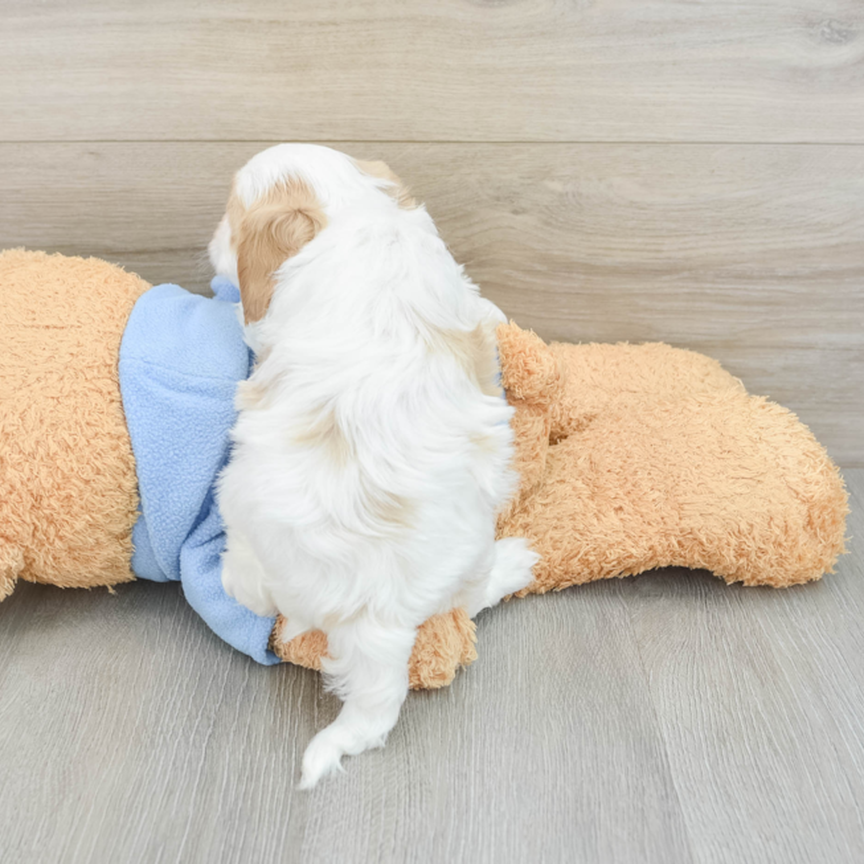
Question: What distance separates the blue fleece shirt on teddy bear seen at (185,446) from the camera? [inches]
Answer: 19.7

Question: depth of the plush teddy bear seen at (160,417)
[inches]
Answer: 19.8

